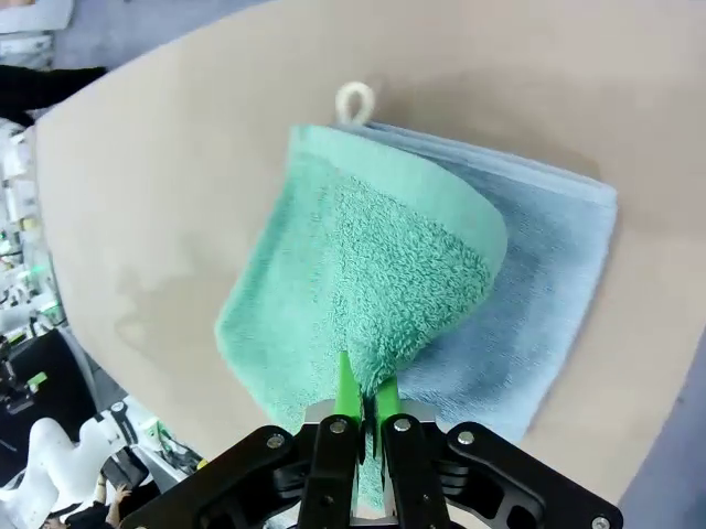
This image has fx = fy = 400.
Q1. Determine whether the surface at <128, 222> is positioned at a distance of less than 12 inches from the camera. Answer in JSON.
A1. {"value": false}

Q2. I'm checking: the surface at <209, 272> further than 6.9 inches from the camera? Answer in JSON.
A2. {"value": true}

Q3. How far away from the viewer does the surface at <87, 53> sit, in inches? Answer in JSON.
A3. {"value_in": 90.4}

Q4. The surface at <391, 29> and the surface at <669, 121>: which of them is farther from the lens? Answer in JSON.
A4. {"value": "surface at <391, 29>"}

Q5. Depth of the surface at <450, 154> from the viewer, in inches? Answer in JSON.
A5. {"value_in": 7.8}

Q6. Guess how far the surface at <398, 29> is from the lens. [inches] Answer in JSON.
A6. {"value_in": 8.4}

